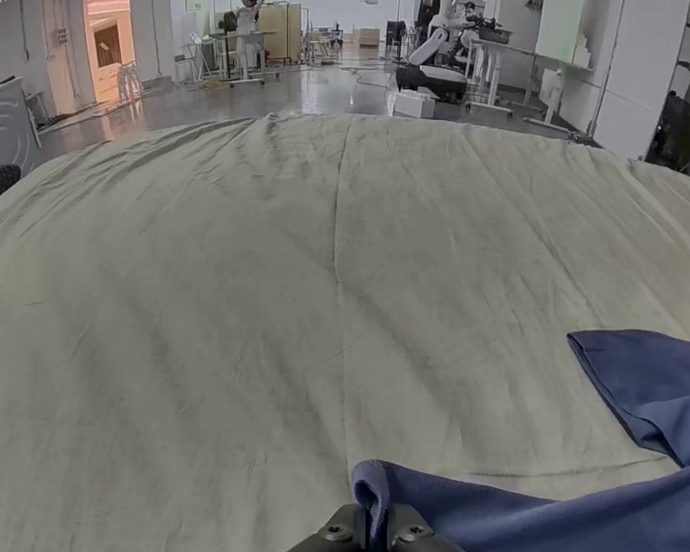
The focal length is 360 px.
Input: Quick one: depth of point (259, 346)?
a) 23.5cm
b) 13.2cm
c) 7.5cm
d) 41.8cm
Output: a
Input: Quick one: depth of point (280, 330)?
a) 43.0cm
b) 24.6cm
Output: b
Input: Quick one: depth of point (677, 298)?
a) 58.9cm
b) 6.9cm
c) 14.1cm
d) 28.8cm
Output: d
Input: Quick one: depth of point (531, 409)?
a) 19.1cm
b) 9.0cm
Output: a
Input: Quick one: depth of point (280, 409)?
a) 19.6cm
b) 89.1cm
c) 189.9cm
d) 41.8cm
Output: a
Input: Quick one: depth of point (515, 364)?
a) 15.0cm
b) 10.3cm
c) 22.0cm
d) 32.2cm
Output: c
